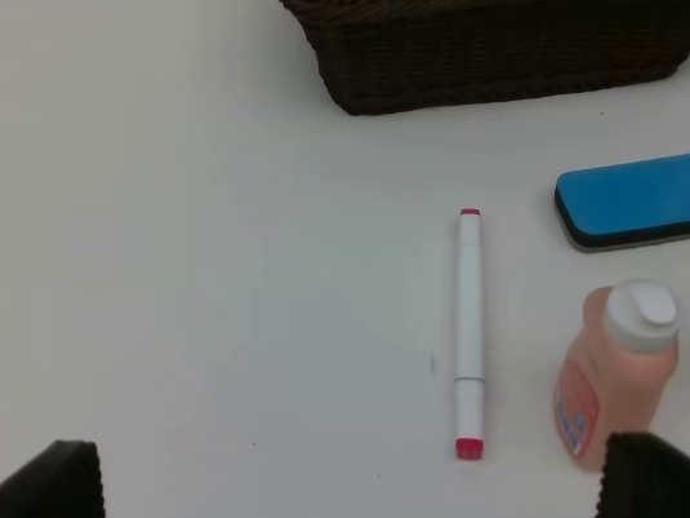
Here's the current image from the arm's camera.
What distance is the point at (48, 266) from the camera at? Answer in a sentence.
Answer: The point at (48, 266) sits about 46.2 cm away.
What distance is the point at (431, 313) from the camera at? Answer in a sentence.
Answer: The point at (431, 313) sits about 43.0 cm away.
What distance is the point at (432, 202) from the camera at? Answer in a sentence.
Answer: The point at (432, 202) sits about 48.2 cm away.
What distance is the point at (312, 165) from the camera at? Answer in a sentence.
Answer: The point at (312, 165) sits about 50.7 cm away.
